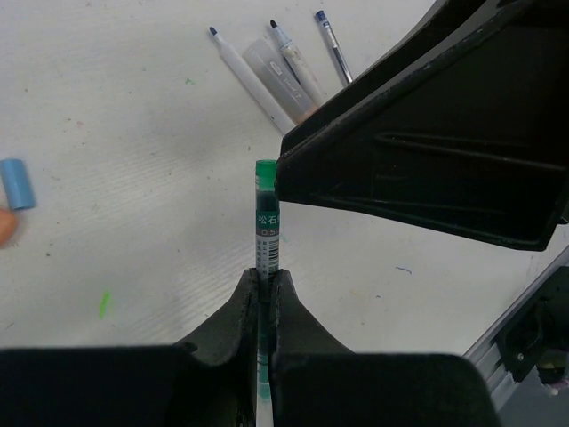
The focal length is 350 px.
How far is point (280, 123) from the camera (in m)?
0.301
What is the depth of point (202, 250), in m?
0.267
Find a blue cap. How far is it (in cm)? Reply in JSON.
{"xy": [12, 169], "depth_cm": 20.7}
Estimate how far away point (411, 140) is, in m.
0.102
